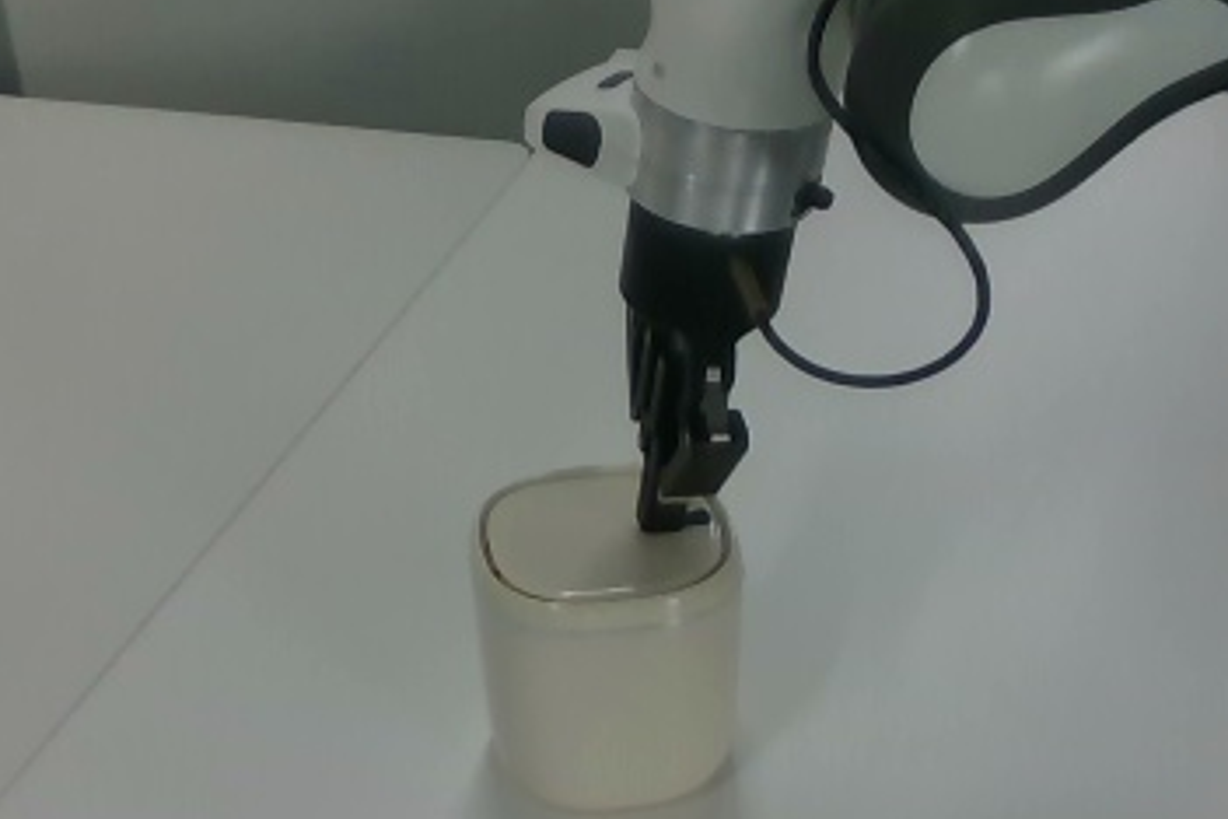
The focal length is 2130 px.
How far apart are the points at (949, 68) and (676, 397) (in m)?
0.24
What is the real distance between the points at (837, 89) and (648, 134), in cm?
8.0
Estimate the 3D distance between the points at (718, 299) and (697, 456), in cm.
7.2
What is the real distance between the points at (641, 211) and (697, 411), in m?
0.10
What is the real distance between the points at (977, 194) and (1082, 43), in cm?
6.4
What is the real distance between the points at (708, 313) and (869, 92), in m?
0.16
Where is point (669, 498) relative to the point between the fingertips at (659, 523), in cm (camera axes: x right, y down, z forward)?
0.3, -1.0, -3.0
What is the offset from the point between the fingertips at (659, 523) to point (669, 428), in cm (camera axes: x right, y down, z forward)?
0.0, -4.1, -5.8
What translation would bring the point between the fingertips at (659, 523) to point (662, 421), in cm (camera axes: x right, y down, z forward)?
-0.3, -4.4, -6.2
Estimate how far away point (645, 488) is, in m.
1.04
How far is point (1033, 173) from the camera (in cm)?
78.3
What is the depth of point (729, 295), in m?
0.93
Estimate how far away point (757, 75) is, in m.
0.86
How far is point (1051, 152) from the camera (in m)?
0.78
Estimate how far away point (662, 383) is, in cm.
97.5
